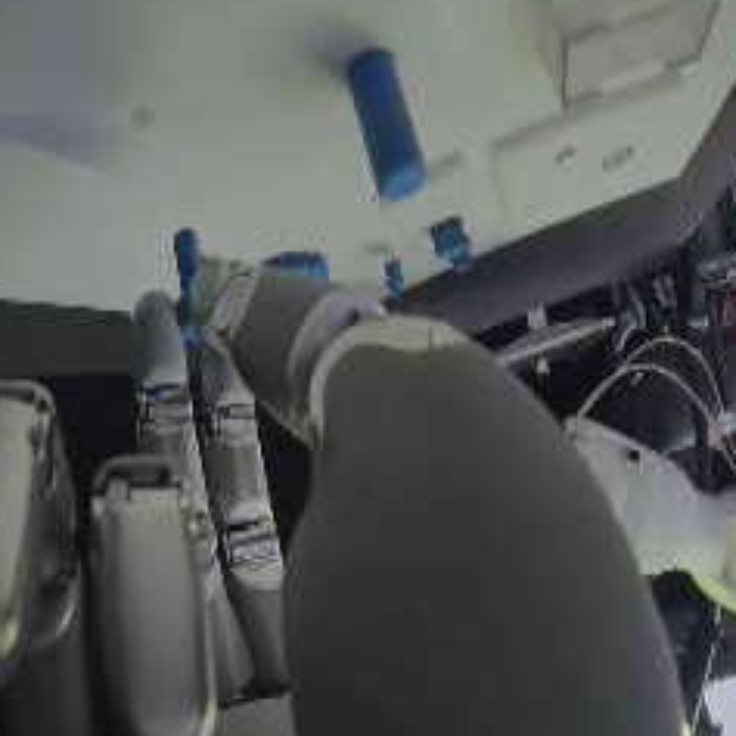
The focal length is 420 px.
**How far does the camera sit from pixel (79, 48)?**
3.5 inches.

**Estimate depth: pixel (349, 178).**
8.1 inches.

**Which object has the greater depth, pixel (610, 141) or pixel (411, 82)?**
Pixel (610, 141).

